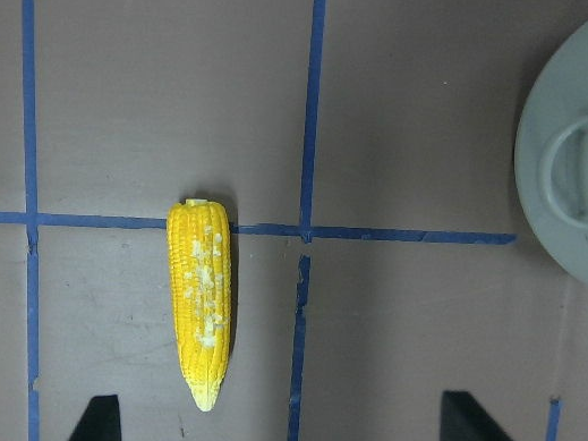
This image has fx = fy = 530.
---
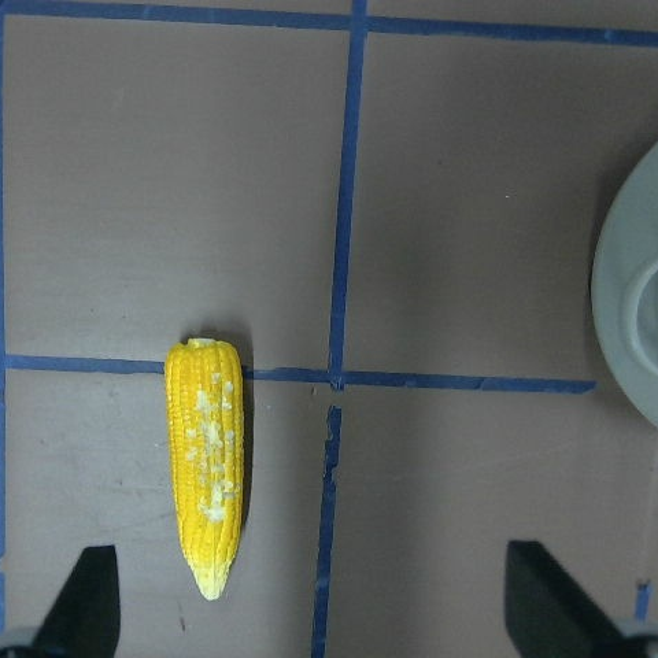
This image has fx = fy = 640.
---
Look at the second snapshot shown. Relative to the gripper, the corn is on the left.
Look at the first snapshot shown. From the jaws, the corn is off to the left as seen in the photo.
